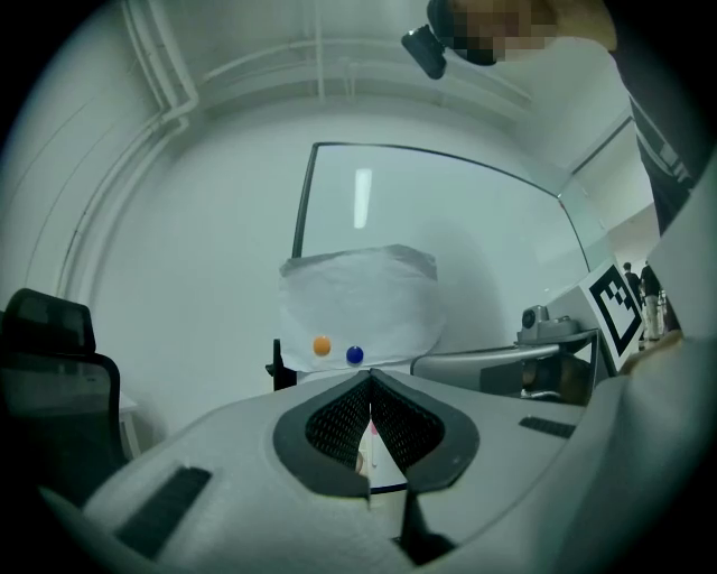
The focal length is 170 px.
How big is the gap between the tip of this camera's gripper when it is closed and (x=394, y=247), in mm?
242

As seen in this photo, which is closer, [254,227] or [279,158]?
[254,227]

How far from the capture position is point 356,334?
290mm

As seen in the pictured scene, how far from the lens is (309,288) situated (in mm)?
301

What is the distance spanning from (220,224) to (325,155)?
36.6 centimetres

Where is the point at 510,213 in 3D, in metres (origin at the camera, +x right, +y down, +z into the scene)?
(0.470, -0.237, 0.415)

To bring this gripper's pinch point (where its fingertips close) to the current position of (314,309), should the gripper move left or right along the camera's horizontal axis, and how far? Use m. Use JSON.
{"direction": "left", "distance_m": 0.095}

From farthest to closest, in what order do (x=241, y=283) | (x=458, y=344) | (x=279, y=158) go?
(x=279, y=158) > (x=241, y=283) > (x=458, y=344)

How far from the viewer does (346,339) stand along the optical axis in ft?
0.943

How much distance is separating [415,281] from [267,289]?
0.303 m

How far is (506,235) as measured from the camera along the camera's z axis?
384mm

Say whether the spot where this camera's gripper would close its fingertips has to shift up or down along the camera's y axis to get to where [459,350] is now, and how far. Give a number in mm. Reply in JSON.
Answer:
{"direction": "down", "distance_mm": 68}

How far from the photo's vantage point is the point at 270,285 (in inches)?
13.24

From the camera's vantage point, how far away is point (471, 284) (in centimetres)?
33.2

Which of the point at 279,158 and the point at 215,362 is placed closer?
the point at 215,362

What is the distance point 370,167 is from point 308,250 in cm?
29.8

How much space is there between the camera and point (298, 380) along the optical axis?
26.6 centimetres

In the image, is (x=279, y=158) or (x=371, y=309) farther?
(x=279, y=158)

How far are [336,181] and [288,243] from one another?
0.203 m

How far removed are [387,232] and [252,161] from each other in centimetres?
53.9

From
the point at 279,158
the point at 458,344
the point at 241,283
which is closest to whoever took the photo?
the point at 458,344

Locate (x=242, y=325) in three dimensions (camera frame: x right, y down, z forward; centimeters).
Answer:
(-26.4, 8.3, 32.1)

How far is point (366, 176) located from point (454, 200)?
244 millimetres

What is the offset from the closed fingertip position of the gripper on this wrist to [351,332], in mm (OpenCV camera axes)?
(-29, 25, 180)

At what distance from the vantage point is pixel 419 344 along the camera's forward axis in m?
0.284

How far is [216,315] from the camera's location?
1.064 feet

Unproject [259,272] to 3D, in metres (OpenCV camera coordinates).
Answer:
(-0.232, -0.033, 0.345)
